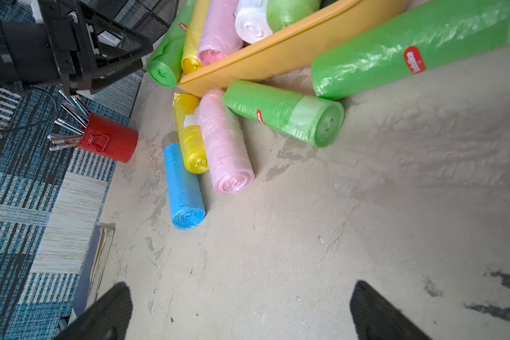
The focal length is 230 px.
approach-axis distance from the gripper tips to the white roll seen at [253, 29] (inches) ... 8.9
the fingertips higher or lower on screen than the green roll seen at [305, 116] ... lower
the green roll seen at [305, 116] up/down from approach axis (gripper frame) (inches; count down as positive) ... -1.3
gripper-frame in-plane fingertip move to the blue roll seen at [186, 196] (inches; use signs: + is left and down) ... [3.0, 3.4]
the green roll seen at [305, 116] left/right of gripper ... right
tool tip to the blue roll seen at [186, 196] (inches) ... 9.1
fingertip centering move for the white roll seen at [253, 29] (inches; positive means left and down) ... [-0.5, -4.1]
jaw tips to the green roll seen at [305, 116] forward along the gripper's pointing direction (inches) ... 5.6
